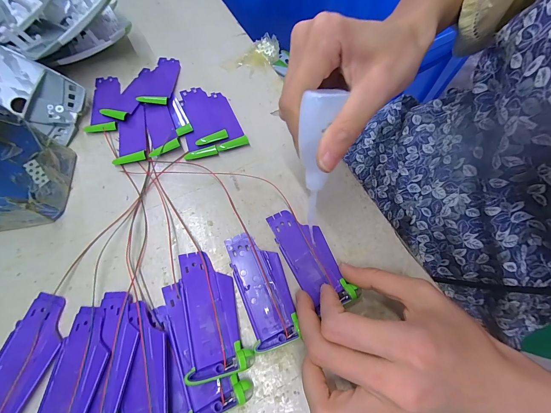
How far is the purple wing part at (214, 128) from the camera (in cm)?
27.3
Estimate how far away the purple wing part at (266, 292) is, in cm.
20.6
